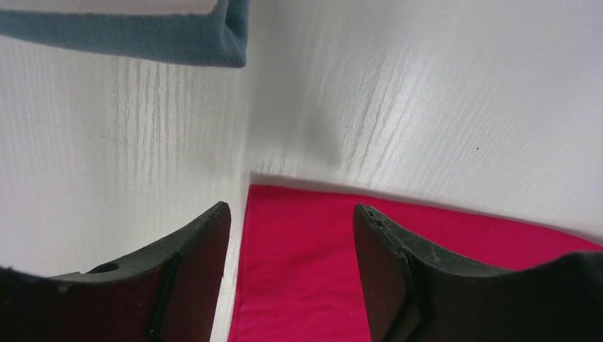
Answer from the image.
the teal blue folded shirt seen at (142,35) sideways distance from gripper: 4 cm left
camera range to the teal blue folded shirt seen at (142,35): 8 cm
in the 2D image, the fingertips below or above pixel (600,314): above
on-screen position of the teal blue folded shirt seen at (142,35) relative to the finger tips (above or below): above
